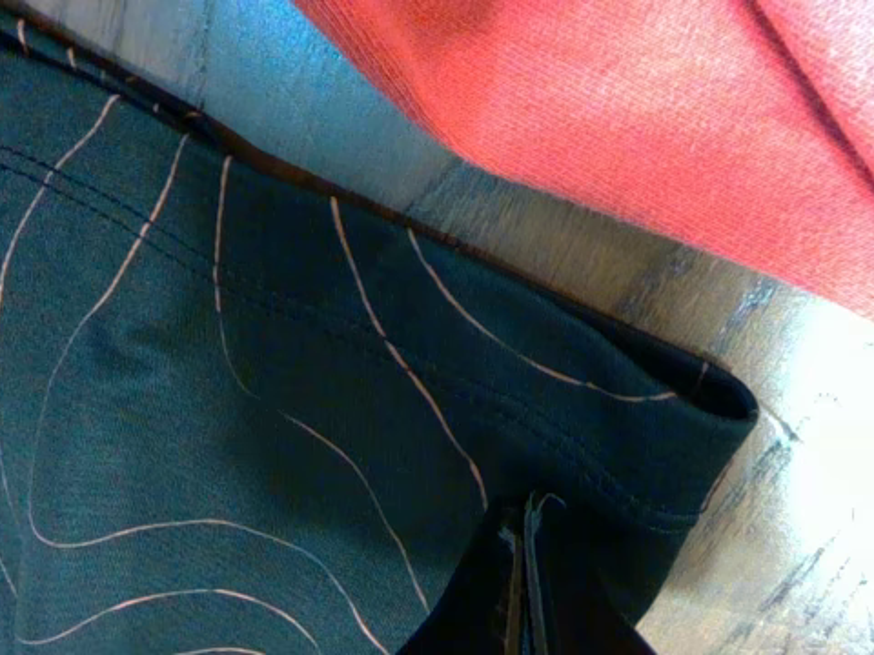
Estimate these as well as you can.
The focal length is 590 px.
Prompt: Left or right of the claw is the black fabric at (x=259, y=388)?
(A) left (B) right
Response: A

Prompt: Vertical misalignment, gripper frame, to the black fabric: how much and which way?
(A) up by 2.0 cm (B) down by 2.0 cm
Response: A

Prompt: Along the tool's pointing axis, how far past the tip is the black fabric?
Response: 1.4 cm

